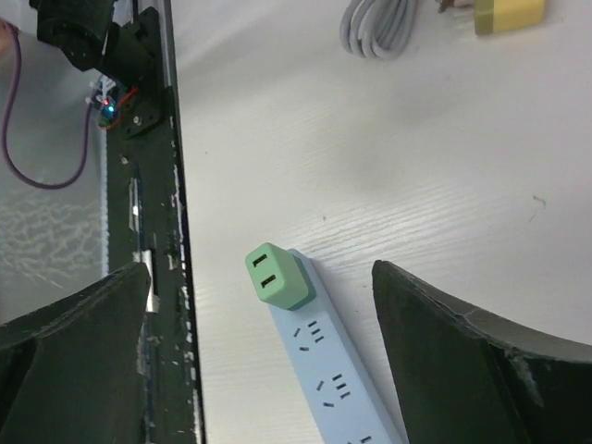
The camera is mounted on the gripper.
Input: Compared with the power strip, does the green plug have more room between it and the photo's top edge?
Output: no
Input: In a NumPy image array indexed as img[row, col] with row 0 at the top, is the row index of the power strip smaller than that of the green plug?
Output: no
Input: If a wipe transition reveals the image starting from the left edge, is the gripper revealed after or before the power strip?
Output: before
